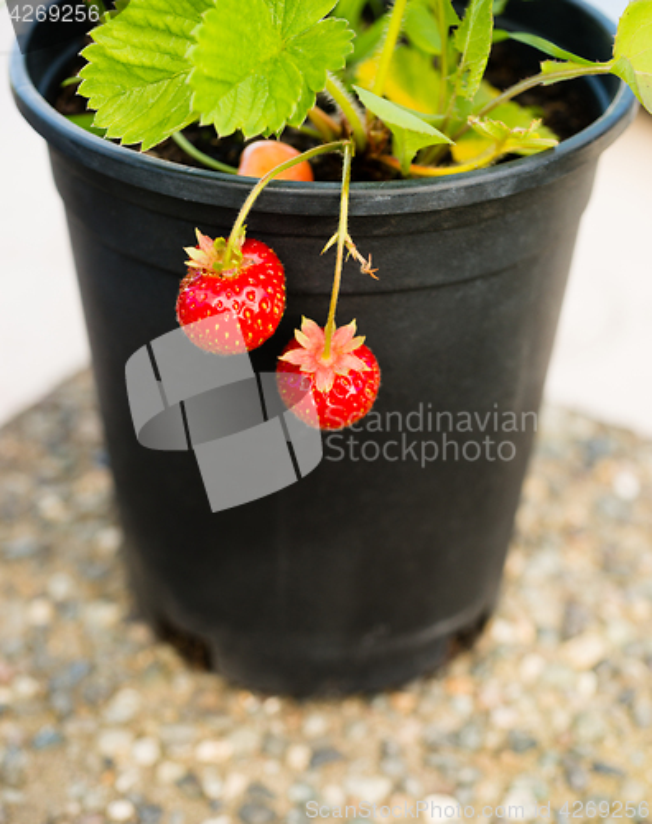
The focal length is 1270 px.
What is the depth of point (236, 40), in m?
0.300
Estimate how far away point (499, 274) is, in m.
0.376
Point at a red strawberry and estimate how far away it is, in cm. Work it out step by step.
Location: (231, 295)
Edges: (213, 351), (247, 239)
Span in the image = √((247 - 213)² + (351 - 239)²) = 117 px
Real span ≈ 2.9 cm
Depth = focal length × real span / span in the image = 1270 × 2.9 / 117 = 31.5 cm
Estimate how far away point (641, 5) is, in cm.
32.0
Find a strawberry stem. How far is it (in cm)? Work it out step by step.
Location: (339, 246)
Edges: (326, 360), (351, 142)
Span in the image = √((351 - 326)² + (360 - 142)²) = 219 px
Real span ≈ 5.2 cm
Depth = focal length × real span / span in the image = 1270 × 5.2 / 219 = 30.2 cm
